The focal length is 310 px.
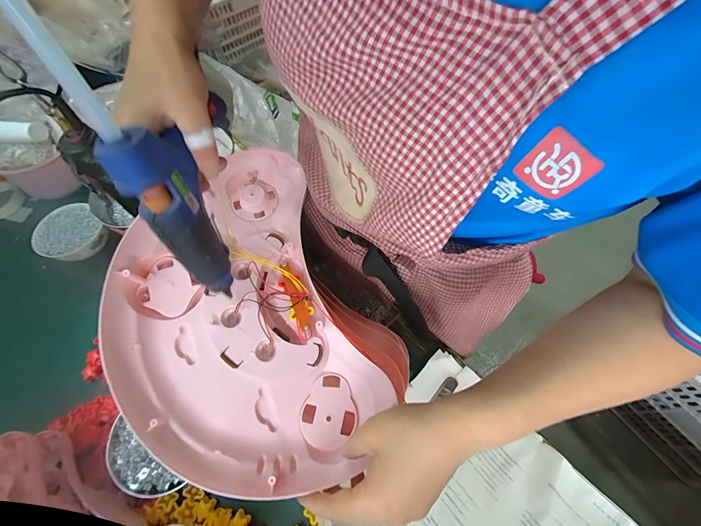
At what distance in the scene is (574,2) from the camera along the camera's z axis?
0.108 m

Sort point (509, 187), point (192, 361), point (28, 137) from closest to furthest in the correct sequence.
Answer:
point (509, 187) < point (192, 361) < point (28, 137)

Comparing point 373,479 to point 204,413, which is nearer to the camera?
point 373,479

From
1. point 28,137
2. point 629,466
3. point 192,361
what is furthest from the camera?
point 629,466

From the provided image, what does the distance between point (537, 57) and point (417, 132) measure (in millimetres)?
55

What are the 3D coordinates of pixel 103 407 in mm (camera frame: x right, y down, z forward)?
(-349, 204, 441)

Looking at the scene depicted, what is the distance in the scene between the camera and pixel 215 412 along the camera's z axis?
0.289m

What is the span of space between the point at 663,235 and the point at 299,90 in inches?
9.55

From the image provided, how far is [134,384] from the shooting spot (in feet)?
0.915

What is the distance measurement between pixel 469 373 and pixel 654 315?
29.3 cm

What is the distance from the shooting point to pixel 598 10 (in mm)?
106

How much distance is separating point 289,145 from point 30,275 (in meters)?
0.751

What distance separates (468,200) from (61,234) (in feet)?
2.188

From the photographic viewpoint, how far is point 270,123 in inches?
38.77

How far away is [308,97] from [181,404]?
11.15 inches

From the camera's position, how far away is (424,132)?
0.515 ft

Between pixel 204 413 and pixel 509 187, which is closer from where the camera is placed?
pixel 509 187

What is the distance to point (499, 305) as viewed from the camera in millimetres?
398

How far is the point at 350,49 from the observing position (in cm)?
15.8

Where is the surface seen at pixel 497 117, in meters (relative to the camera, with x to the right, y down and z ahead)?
(0.065, -0.064, 0.137)

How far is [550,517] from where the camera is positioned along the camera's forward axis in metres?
0.370

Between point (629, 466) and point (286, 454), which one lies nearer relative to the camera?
point (286, 454)

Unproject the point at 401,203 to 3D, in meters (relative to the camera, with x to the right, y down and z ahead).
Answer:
(0.032, -0.037, 0.194)
